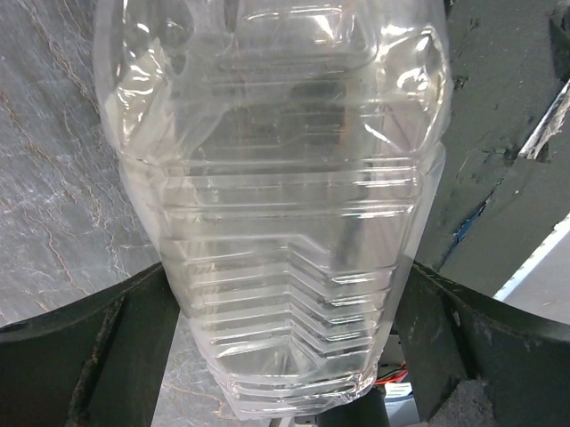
Which would the camera see as farther away: point x=142, y=405 or point x=459, y=279?
1: point x=459, y=279
2: point x=142, y=405
-> 1: point x=459, y=279
Which would the camera see as farther away: point x=552, y=189 or point x=94, y=362?
1: point x=552, y=189
2: point x=94, y=362
-> 1: point x=552, y=189
Estimate depth: point x=437, y=358.
1: 99 mm
2: 212 mm
-> 1: 99 mm
What's the depth of point x=103, y=357 in this frame?
1: 141 mm
2: 237 mm
3: 84 mm
-> 3: 84 mm
From this vantage point, how far off is point x=176, y=104?
1: 94 mm
2: 227 mm
3: 146 mm
4: 60 mm
-> 1: 94 mm
Please determine how far apart point x=142, y=405 and point x=94, y=362 are.
1: 20 mm
2: 36 mm
-> 2: 36 mm
